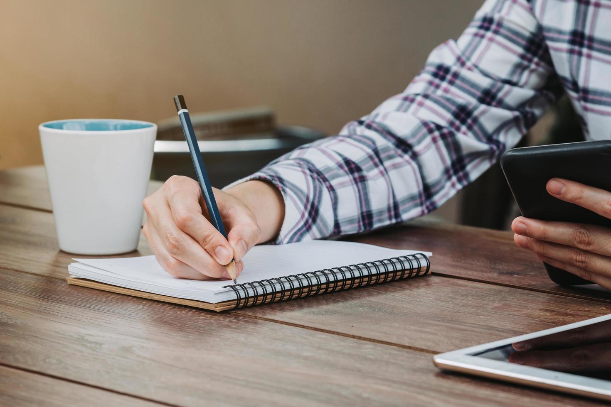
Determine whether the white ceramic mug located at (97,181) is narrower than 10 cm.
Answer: yes
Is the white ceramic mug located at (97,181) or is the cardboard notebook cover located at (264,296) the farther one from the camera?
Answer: The white ceramic mug.
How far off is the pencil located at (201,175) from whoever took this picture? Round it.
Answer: Maybe 69 cm.
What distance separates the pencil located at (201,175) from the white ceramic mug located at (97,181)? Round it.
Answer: They're about 11 cm apart.
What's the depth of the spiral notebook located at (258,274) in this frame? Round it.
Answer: 68 cm.
